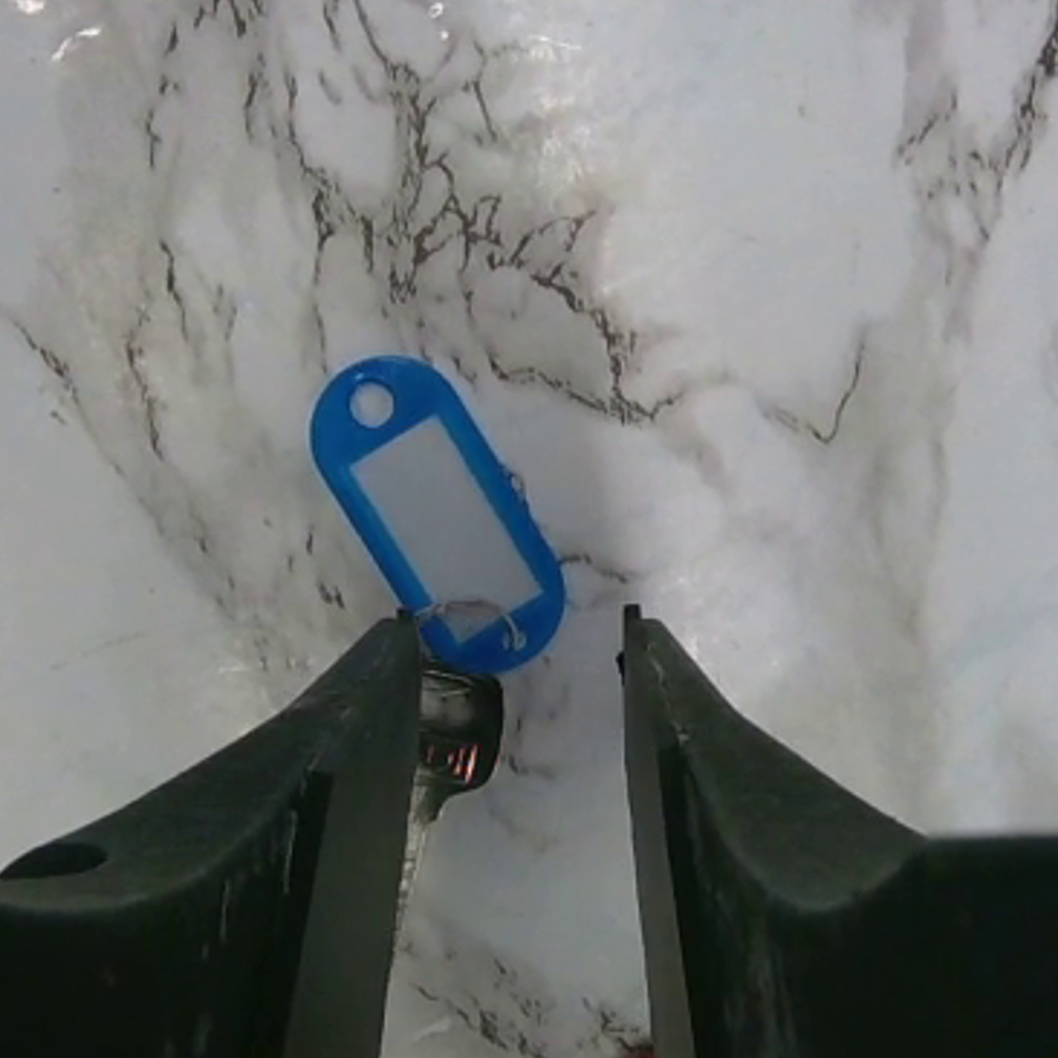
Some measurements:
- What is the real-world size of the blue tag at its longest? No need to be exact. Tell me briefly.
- Somewhere around 5cm.
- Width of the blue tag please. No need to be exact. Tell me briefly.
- Just about 2cm.
